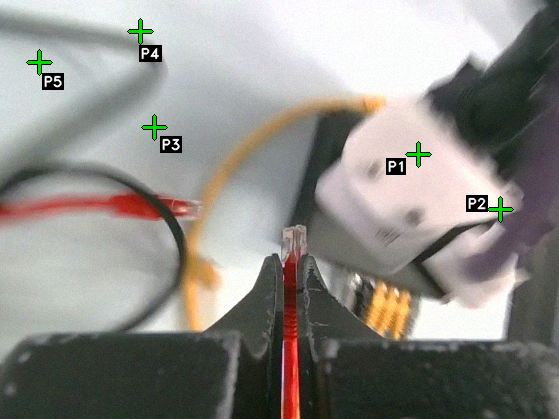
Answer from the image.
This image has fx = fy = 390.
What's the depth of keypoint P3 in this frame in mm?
218 mm
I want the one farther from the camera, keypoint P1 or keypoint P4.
keypoint P4
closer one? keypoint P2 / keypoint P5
keypoint P2
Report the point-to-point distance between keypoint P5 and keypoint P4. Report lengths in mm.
53 mm
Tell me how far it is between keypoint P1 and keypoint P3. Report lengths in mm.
151 mm
